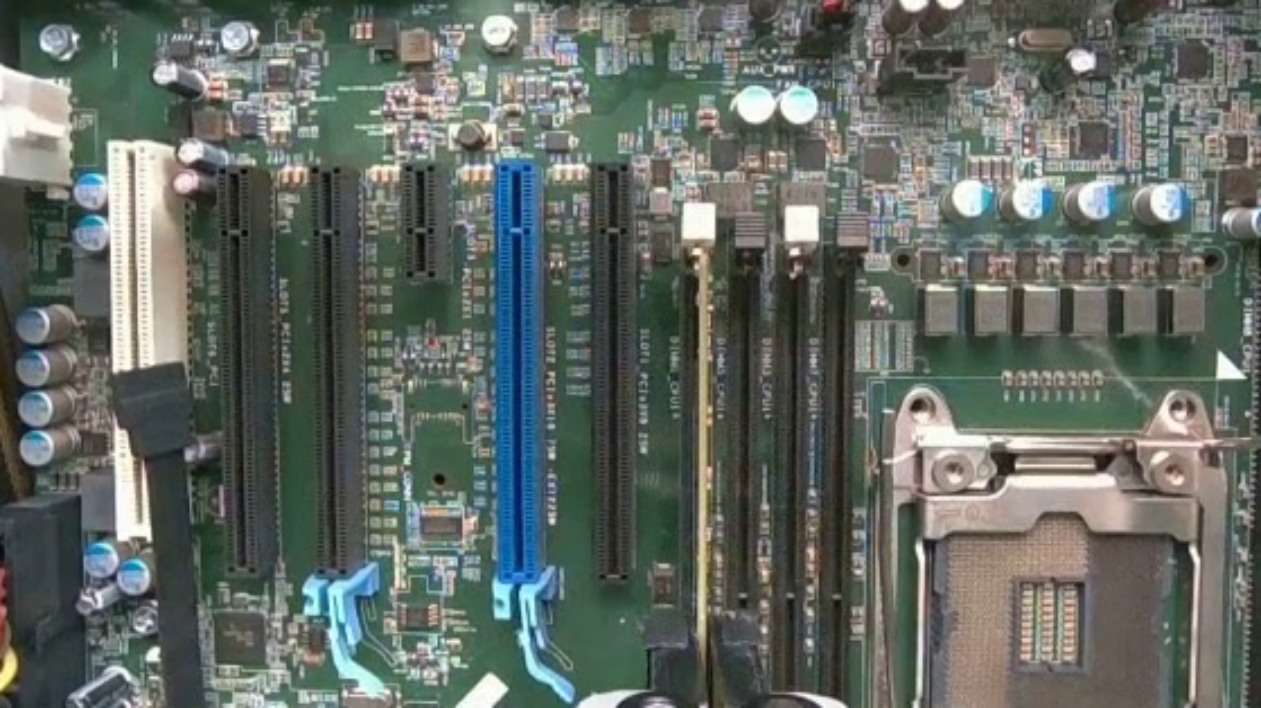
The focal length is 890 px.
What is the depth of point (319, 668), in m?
0.203
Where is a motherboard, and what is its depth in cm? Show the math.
Location: (592, 305)
Opposite edges: (77, 405), (1259, 373)
Size in pixels = sqrt((1259 - 77)**2 + (405 - 373)**2) = 1182 px
Actual size ~ 26.4 cm
Distance = focal length * actual size / size in pixels = 890 * 26.4 / 1182 = 19.9 cm
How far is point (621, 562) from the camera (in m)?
0.191
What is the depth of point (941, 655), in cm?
19.3
